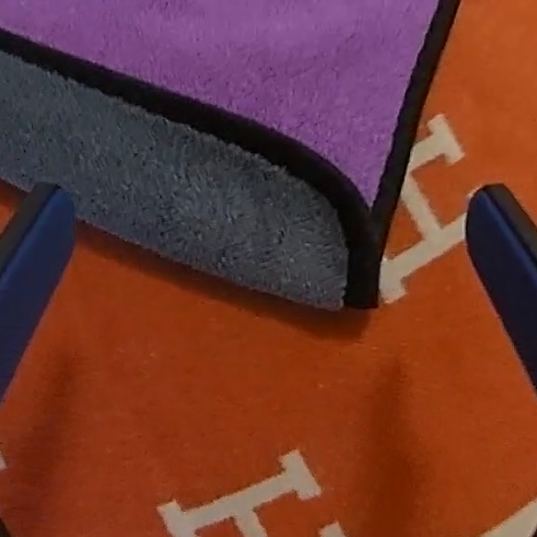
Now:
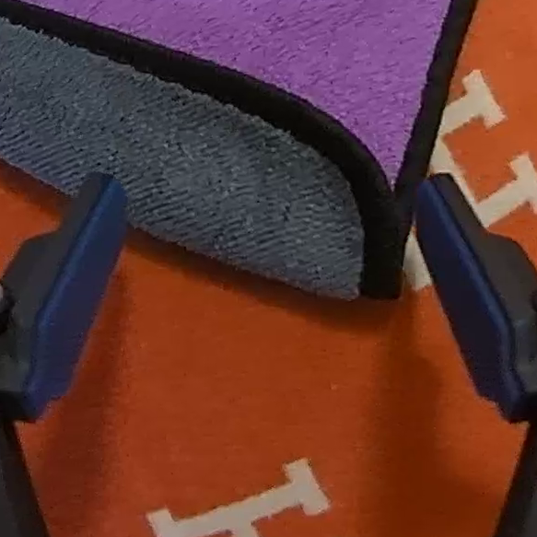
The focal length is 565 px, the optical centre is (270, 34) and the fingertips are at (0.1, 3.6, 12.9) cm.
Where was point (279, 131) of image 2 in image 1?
[276, 166]
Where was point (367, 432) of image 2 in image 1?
[352, 425]
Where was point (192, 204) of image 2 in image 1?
[199, 228]
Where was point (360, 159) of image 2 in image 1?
[346, 191]
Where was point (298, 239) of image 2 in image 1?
[291, 258]
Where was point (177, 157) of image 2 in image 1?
[185, 188]
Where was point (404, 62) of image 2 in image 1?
[378, 107]
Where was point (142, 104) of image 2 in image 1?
[153, 141]
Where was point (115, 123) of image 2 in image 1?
[130, 158]
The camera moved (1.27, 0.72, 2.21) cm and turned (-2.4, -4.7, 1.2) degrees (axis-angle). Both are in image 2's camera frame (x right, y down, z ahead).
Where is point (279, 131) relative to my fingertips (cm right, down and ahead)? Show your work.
In image 1: (276, 166)
Lens distortion: small
Without the rotation = (276, 166) rotated by (2.4, 4.7, -1.2) degrees = (325, 141)
Disparity in x = 325 − 279 = 46 px
Pixels from centre = 325 − 270 = 55 px
Depth = (focal length × move right − pixels from centre × move ahead) / disparity = (565 × 1.27 − 55 × 2.21) / 46 = (717.55 − 121.55) / 46 = 596 / 46 = 13.0 cm
Right of the camera = (x − centre x) × depth / focal length = (279 − 270) × 13.0 / 565 = 0.2 cm
Down from the camera = (y − centre y) × depth / focal length = (131 − 34) × 13.0 / 565 = 2.2 cm
From the fingertips = (right, down, depth) − fingertips = (0.2, 2.2, 13.0) − (0.1, 3.6, 12.9) = (0.1, -1.4, 0.1) cm
Between the fingers? maybe
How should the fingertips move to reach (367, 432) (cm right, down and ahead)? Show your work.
In image 1: (352, 425)
Lens distortion: large, but it mostly cancels out here
Without the rotation = (352, 425) rotated by (2.4, 4.7, -1.2) degrees = (405, 394)
Disparity in x = 405 − 367 = 38 px
Pixels from centre = 405 − 270 = 135 px
Depth = (focal length × move right − pixels from centre × move ahead) / disparity = (565 × 1.27 − 135 × 2.21) / 38 = (717.55 − 298.35) / 38 = 419.2 / 38 = 11.0 cm
Right of the camera ≈ 2.4 cm
Down from the camera ≈ 9.6 cm
From the fingertips = (right, down, depth) − fingertips = (2.4, 9.6, 11.0) − (0.1, 3.6, 12.9) = (2.3, 6.0, -1.9) cm
Between the fingers? no
